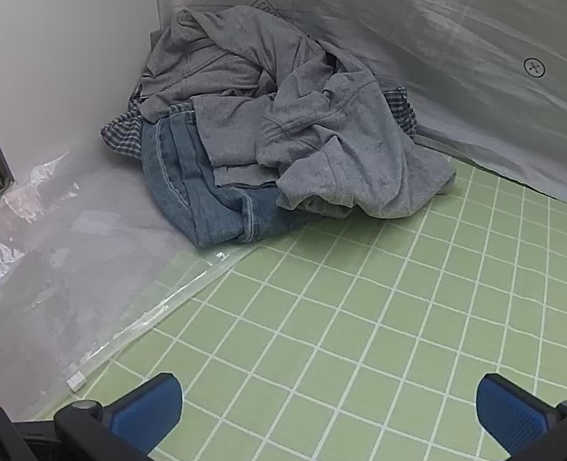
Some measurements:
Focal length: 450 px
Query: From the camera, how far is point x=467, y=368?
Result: It's about 0.346m away.
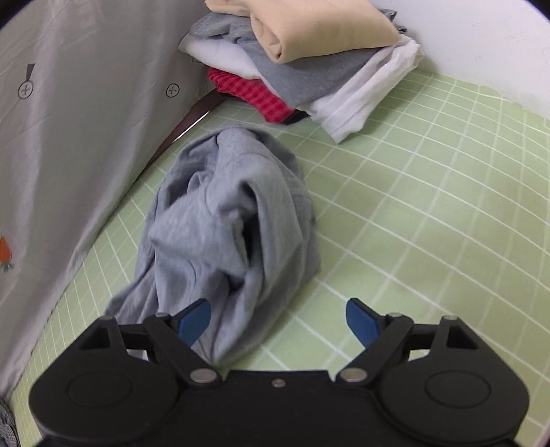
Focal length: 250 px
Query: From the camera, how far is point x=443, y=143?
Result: It's about 0.255m away.
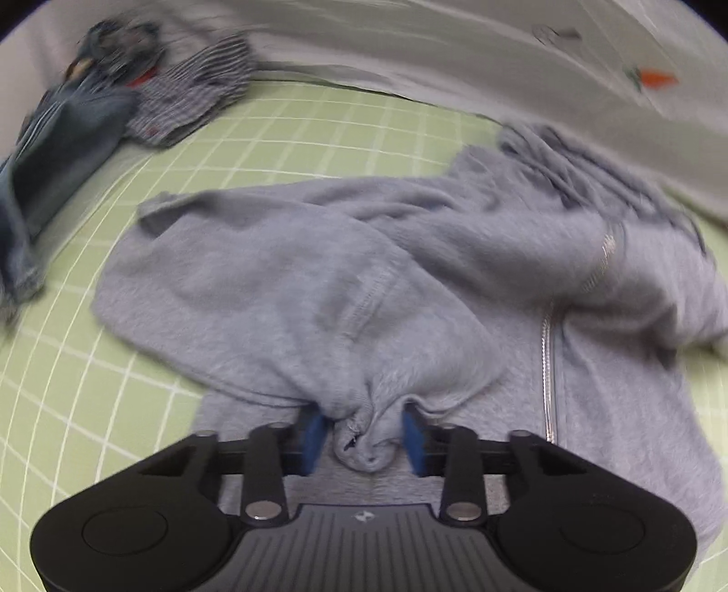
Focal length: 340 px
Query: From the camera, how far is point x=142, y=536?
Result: It's about 0.043m away.
